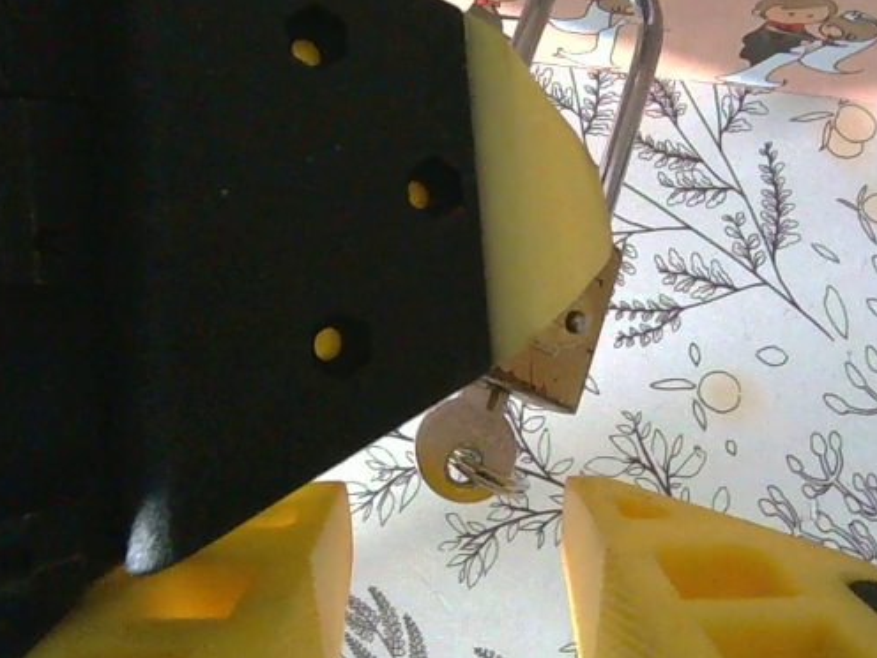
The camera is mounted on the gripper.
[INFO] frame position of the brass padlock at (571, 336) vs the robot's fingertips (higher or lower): higher
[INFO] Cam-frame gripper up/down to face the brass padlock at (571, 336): up
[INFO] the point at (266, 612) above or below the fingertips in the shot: below
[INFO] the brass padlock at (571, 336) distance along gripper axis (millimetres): 14
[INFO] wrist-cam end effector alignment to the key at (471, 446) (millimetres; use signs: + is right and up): +2, +8
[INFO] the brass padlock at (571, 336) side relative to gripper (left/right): right
